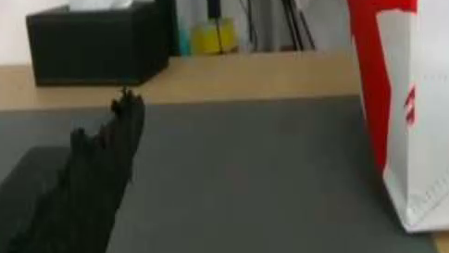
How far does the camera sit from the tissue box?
29.6 inches
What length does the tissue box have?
9.0 inches
